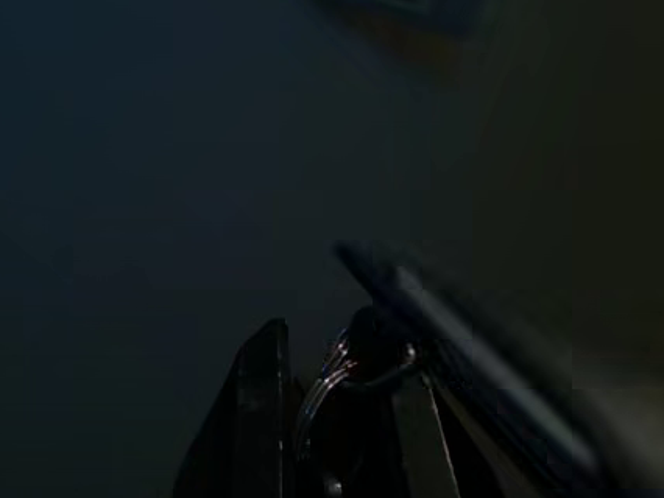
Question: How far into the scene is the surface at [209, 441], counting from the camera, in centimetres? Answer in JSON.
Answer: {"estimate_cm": 7.9}

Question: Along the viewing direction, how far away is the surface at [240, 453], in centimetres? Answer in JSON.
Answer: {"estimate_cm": 7.4}

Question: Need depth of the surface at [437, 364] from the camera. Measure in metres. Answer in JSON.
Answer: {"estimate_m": 0.085}

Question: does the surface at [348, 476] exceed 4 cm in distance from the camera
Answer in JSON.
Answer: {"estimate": true}

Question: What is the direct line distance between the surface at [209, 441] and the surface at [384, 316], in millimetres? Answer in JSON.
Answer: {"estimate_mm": 32}

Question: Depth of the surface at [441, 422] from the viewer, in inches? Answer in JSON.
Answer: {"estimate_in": 3.0}

